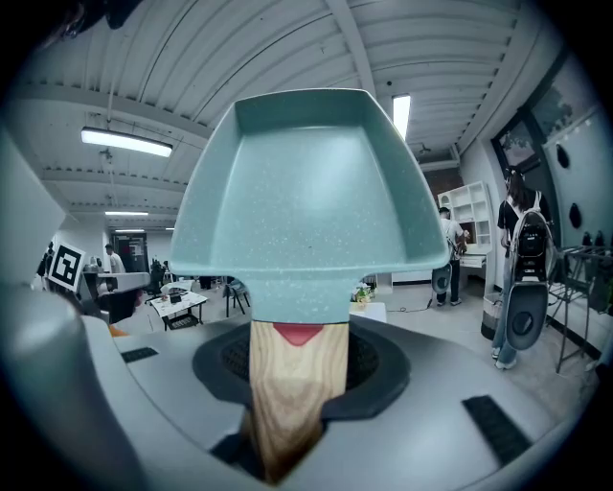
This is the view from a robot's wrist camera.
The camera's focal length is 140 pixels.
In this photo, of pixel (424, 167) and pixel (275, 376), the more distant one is pixel (424, 167).
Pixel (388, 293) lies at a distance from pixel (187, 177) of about 5.0m.
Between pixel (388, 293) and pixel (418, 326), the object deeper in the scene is pixel (388, 293).
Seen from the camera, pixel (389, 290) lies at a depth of 2.7m.
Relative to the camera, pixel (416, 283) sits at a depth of 2.8m.
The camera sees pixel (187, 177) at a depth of 2.5m.
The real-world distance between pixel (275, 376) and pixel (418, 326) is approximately 2.3m.
